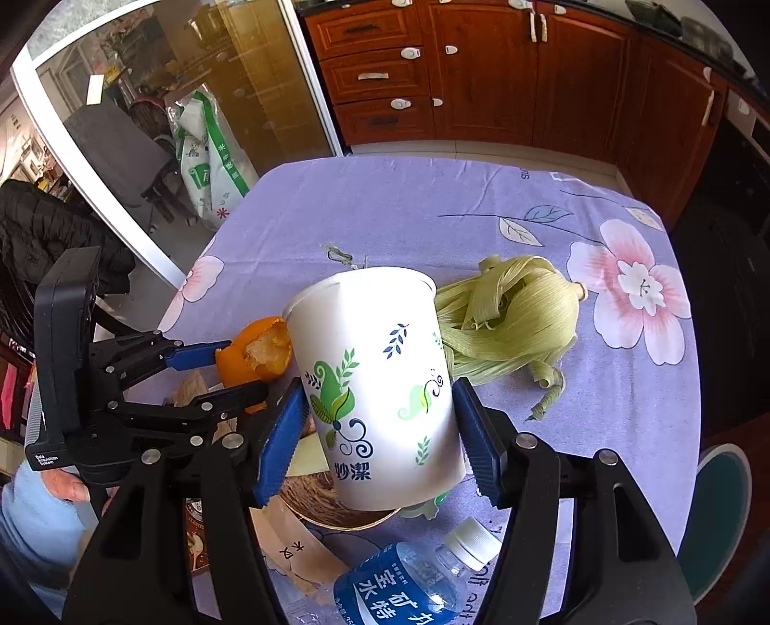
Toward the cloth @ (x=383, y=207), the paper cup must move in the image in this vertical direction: up.
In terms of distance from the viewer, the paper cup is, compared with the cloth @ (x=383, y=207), closer.
